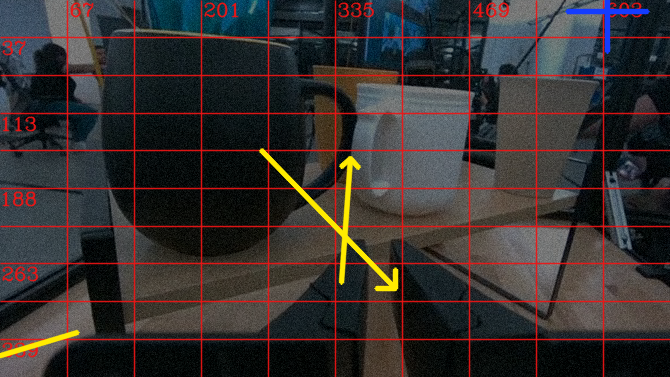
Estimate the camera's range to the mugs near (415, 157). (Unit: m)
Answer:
0.239 meters
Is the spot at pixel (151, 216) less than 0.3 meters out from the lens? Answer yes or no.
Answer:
Yes
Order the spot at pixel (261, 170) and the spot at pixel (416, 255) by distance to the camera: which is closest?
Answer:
The spot at pixel (416, 255)
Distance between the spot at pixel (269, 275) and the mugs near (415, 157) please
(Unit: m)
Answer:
0.120 meters
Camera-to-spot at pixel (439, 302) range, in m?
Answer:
0.067 meters
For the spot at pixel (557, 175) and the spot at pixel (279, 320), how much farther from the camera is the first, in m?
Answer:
0.272 meters
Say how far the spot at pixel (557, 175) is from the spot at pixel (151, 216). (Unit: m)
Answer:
0.334 meters
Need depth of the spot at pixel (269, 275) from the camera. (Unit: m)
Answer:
0.184 meters
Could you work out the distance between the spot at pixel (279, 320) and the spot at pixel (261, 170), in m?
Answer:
0.117 meters
